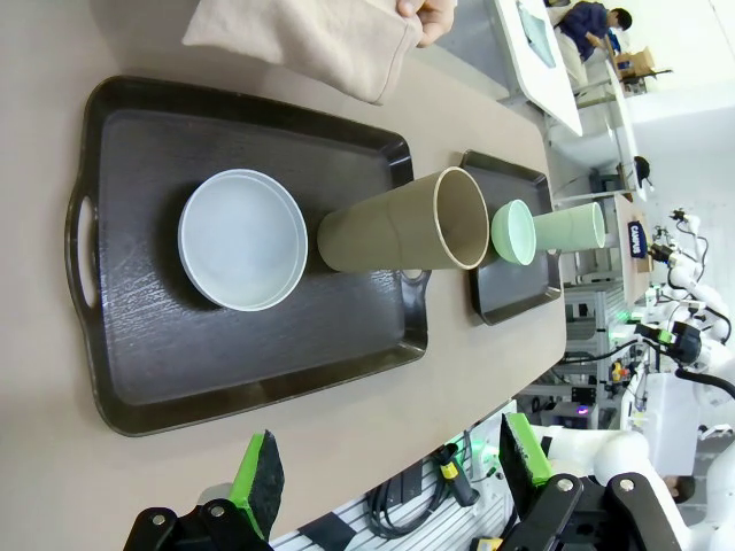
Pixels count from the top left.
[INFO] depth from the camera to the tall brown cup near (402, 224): 36.1 centimetres
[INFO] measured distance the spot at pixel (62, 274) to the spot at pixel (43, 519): 20.1 centimetres
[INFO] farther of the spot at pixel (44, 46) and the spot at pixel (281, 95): the spot at pixel (281, 95)
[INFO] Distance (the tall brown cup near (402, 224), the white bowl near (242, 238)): 14.4 centimetres
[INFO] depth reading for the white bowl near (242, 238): 36.5 centimetres
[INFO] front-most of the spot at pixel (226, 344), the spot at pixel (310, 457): the spot at pixel (226, 344)
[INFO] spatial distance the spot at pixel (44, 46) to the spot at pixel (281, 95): 27.0 centimetres
